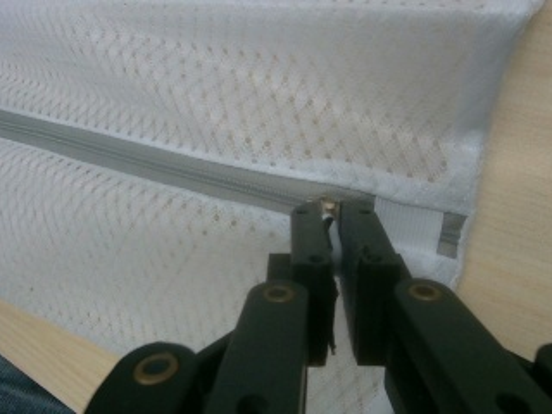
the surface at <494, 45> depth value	126mm
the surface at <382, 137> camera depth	140mm
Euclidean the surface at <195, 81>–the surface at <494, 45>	122mm
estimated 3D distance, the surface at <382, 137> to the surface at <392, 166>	12mm
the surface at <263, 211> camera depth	155mm
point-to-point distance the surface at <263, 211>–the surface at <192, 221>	35mm
